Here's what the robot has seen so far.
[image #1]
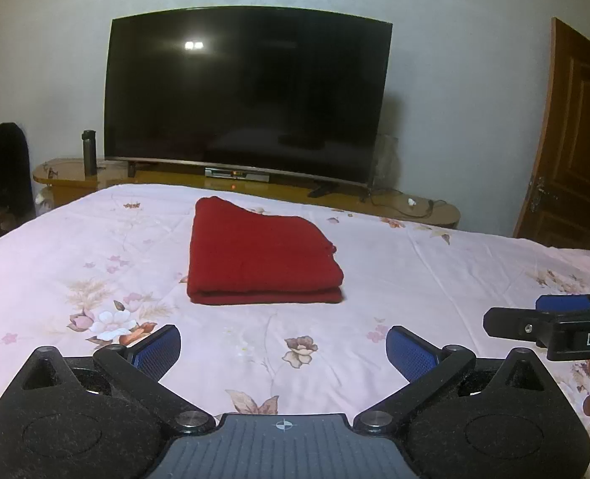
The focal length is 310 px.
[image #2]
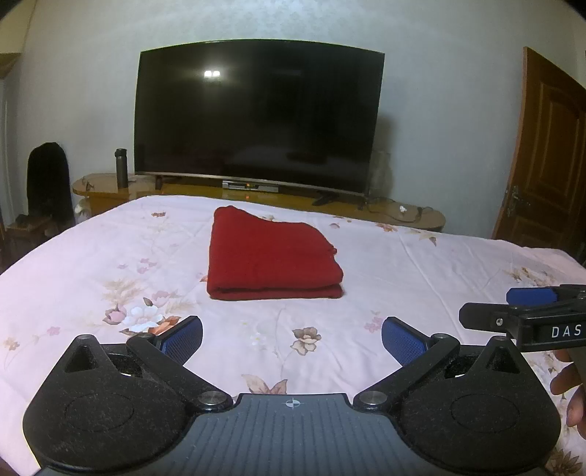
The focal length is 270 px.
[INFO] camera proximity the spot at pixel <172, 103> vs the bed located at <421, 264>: the bed located at <421, 264>
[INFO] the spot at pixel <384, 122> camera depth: 50.5 inches
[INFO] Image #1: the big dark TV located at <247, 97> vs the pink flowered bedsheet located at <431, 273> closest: the pink flowered bedsheet
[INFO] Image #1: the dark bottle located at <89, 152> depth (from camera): 47.9 inches
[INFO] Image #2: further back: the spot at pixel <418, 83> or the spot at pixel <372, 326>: the spot at pixel <418, 83>
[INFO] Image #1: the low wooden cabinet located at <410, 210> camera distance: 49.4 inches
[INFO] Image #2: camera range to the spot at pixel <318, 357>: 14.4 inches
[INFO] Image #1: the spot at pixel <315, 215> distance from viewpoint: 32.0 inches
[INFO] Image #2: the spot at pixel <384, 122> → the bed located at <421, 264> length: 38.7 inches
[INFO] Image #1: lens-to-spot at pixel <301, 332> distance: 16.7 inches
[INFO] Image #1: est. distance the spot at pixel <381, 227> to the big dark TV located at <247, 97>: 28.6 inches
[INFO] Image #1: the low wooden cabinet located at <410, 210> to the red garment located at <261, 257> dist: 36.5 inches
